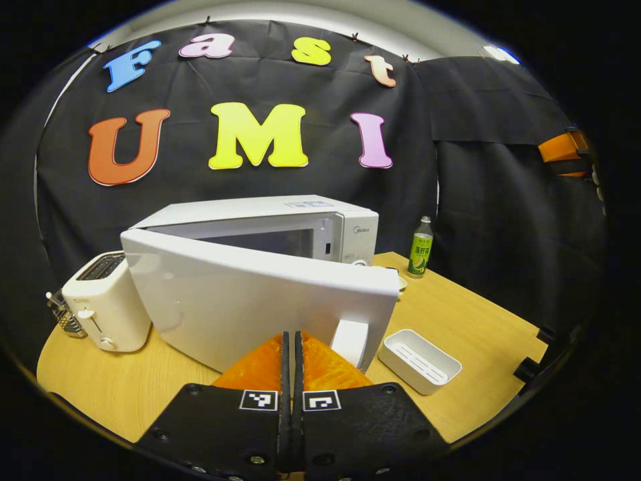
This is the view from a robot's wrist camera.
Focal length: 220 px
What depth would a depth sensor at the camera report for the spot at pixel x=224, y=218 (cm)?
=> 27.9
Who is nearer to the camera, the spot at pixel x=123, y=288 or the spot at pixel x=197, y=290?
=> spot at pixel x=197, y=290
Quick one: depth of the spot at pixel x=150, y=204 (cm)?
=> 50.7
